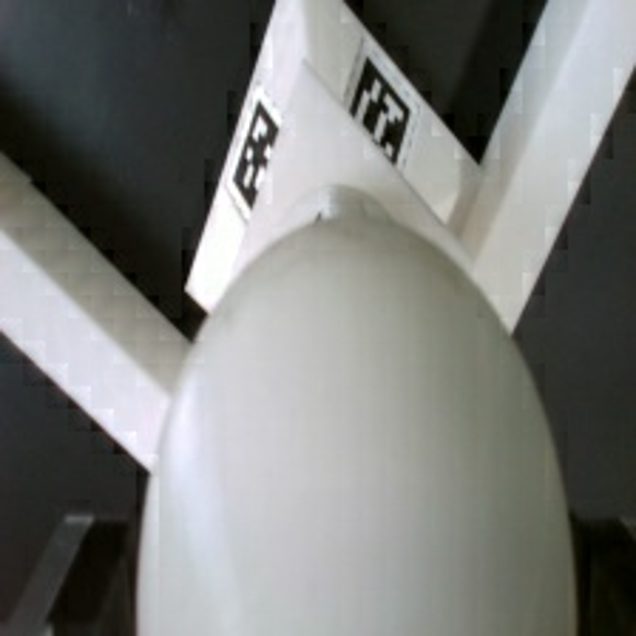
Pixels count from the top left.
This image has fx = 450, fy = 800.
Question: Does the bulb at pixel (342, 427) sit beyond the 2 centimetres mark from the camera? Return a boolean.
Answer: True

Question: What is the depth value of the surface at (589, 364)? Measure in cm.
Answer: 19.6

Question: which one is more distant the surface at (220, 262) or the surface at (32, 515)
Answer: surface at (32, 515)

